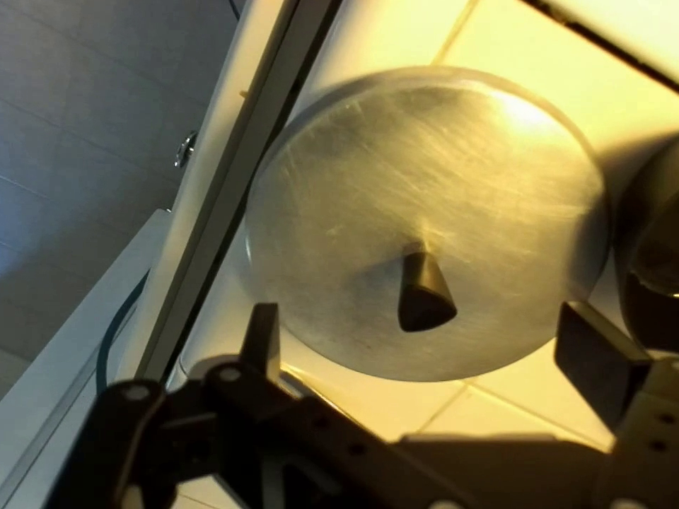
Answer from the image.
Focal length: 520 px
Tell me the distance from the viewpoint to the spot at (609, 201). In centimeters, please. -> 20.4 centimeters
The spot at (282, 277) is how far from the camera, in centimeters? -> 23.6 centimeters
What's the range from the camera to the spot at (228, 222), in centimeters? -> 31.2 centimeters
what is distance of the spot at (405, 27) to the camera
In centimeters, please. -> 19.6 centimeters
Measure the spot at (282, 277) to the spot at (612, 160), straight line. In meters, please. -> 0.147 meters
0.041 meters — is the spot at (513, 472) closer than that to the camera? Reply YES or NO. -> NO
